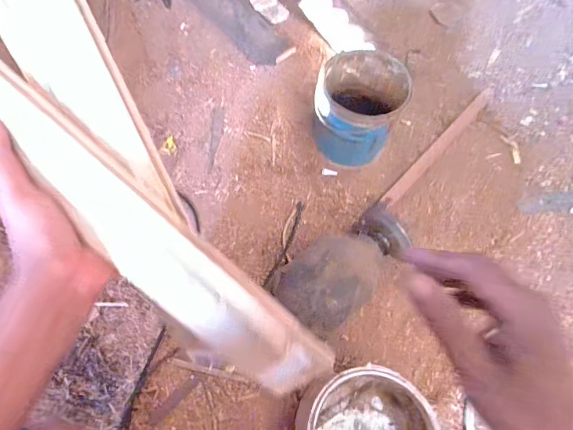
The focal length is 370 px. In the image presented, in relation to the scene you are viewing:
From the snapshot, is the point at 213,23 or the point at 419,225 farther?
the point at 213,23

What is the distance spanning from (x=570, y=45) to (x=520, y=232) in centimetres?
67.7

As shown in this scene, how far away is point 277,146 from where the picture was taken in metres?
0.892

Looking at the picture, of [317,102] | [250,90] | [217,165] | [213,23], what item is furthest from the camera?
[213,23]

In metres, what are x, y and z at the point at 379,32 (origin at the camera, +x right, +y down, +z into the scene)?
(0.270, -0.530, 1.069)

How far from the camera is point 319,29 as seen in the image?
106.5cm

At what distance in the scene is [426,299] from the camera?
0.225 meters

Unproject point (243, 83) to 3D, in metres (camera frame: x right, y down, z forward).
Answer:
(-0.116, -0.352, 0.985)

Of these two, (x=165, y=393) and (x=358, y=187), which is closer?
(x=165, y=393)

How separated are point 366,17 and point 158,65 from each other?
24.45 inches

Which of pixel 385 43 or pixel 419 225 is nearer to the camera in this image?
pixel 419 225

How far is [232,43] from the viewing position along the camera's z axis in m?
1.046

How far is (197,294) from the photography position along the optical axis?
31.5 cm

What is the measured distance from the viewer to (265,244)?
794 millimetres

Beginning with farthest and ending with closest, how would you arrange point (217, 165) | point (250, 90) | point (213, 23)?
point (213, 23) → point (250, 90) → point (217, 165)

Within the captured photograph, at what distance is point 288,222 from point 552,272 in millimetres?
591

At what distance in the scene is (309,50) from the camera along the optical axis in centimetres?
103.3

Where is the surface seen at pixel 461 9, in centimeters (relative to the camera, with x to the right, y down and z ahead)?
(53.5, -63.1, 112.6)

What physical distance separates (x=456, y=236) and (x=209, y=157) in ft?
1.975

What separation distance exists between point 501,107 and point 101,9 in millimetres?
1174

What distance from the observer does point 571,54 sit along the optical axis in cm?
108.6

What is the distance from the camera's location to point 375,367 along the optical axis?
521 mm

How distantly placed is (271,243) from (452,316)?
1.925ft
